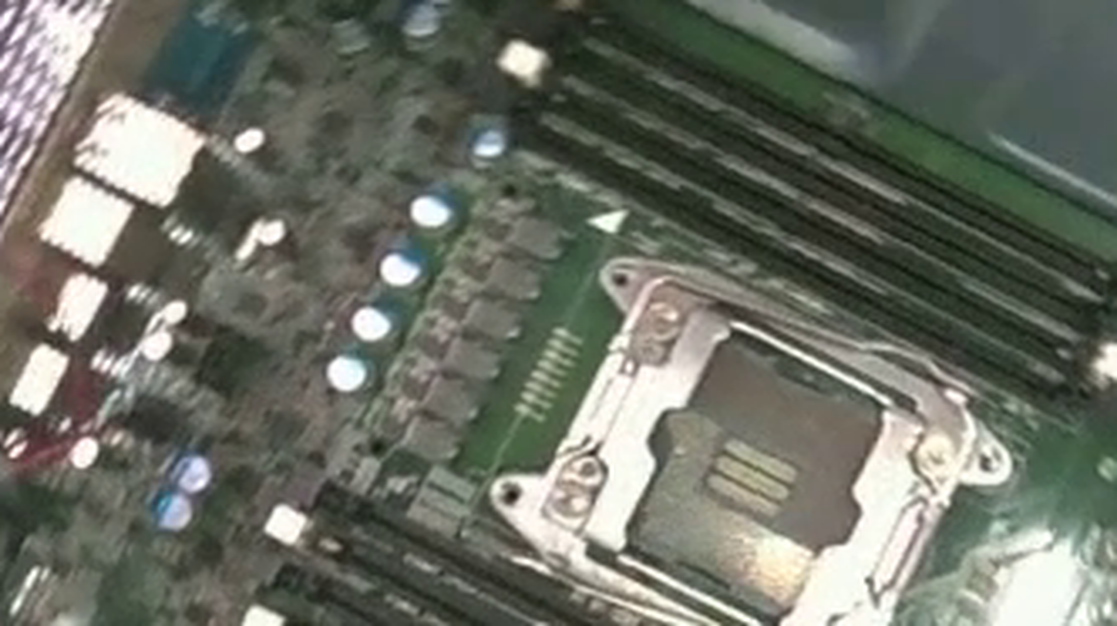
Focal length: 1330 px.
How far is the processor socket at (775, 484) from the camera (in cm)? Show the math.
True span ≈ 8.2 cm
Opposite edges: (589, 394), (919, 554)
Apparent span = √((919 - 589)² + (554 - 394)²) = 367 px
Distance = focal length · true span / apparent span = 1330 · 8.2 / 367 = 29.7 cm
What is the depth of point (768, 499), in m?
0.300
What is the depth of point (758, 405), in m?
0.301
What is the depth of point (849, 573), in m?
0.298
